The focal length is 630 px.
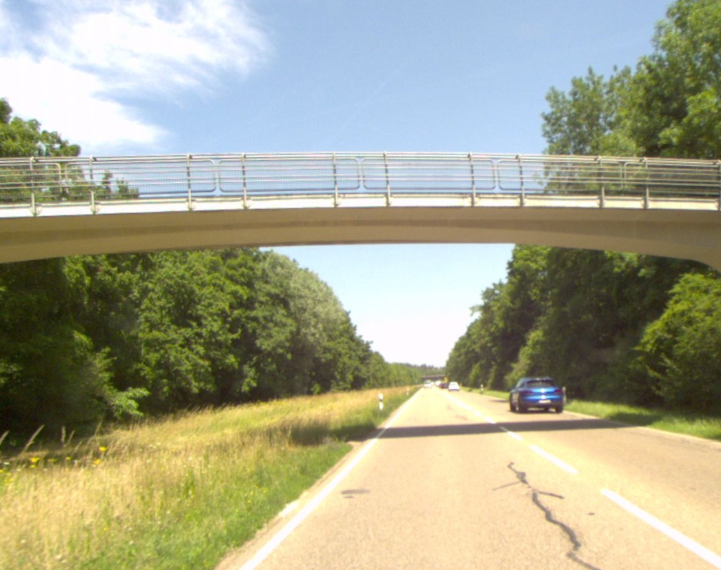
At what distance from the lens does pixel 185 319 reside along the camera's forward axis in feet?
142

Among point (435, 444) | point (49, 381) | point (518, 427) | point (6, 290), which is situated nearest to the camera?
point (435, 444)

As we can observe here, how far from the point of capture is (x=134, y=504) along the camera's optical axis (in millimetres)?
7709

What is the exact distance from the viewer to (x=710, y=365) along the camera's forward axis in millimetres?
21166

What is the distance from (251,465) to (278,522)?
4748 millimetres

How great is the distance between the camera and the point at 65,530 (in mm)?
6340

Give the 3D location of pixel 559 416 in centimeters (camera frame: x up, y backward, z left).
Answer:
(-547, -2510, -843)

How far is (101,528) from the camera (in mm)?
7166

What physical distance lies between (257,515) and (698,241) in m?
14.5

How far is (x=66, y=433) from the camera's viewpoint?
29.4m

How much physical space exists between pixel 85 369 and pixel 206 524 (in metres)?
24.9

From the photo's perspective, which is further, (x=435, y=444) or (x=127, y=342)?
(x=127, y=342)

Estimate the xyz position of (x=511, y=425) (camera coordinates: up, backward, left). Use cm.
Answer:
(-489, -2107, -535)

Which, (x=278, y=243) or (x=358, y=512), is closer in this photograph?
(x=358, y=512)

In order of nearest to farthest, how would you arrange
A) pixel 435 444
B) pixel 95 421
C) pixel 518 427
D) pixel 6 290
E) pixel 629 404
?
pixel 435 444 → pixel 518 427 → pixel 6 290 → pixel 629 404 → pixel 95 421

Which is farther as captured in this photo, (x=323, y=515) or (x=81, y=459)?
(x=81, y=459)

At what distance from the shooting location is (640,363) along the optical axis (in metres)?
25.7

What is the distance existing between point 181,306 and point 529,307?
126 feet

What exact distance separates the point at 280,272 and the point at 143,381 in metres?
28.6

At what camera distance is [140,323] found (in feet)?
132

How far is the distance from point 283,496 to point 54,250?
34.8 feet

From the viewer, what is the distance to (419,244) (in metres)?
18.0

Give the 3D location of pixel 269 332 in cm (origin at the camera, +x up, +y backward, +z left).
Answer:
(-394, -5092, 685)
